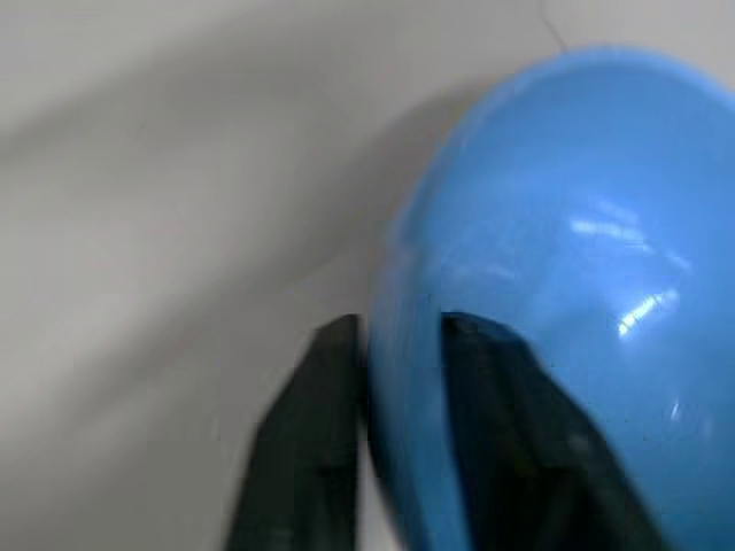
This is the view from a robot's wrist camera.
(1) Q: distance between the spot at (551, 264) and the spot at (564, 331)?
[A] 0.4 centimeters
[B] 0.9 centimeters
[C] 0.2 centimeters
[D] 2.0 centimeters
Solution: [D] 2.0 centimeters
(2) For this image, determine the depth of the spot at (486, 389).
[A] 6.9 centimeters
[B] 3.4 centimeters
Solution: [A] 6.9 centimeters
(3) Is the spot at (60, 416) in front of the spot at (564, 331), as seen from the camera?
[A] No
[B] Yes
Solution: [B] Yes
